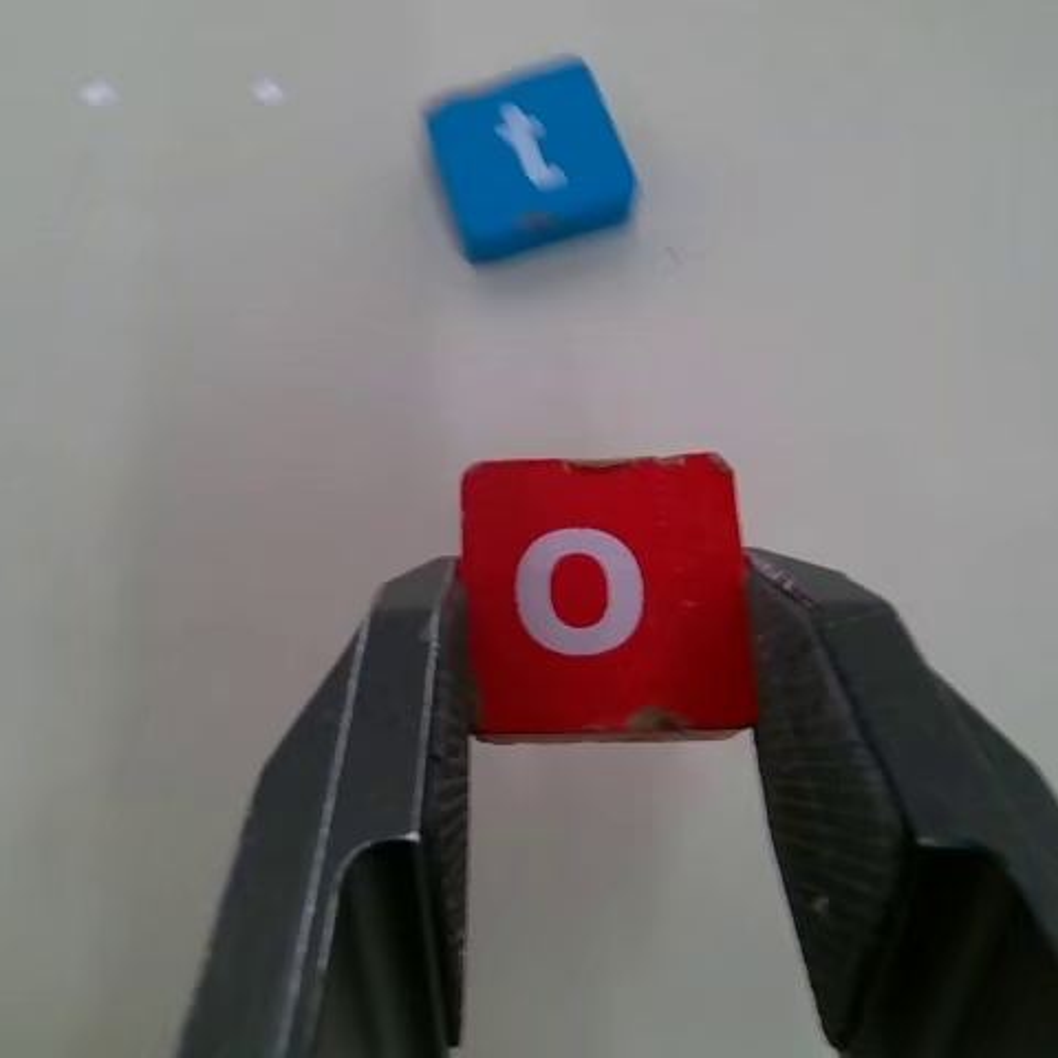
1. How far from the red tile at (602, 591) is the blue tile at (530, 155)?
9.5 cm or so.
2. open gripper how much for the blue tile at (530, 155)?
That'd be about 3.2 cm.
